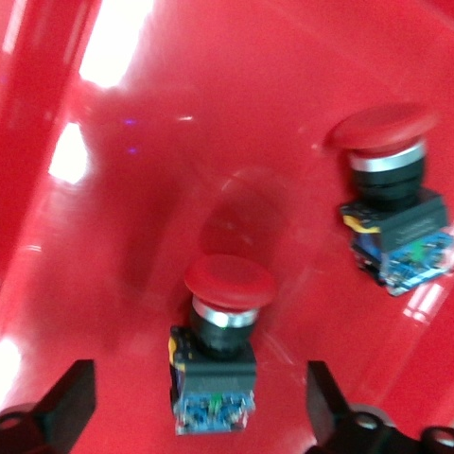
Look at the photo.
For a straight-on approach to the red button at pixel column 232, row 283, what lateral and vertical repositioning does the gripper need first? Roughly is fine. 1cm to the right / 4cm up
Check the wrist cam and decide if the hand goes up or down to aim at the red tray at pixel column 126, row 139. Up
Relative to where the hand is now, is the red tray at pixel column 126, row 139 left or right? Left
